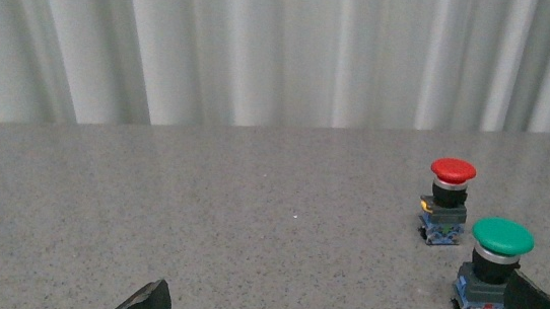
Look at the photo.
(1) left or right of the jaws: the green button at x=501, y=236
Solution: Pretty sure it's right.
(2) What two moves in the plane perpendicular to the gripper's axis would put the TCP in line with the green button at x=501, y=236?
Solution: Go 126 mm to the right and 78 mm down.
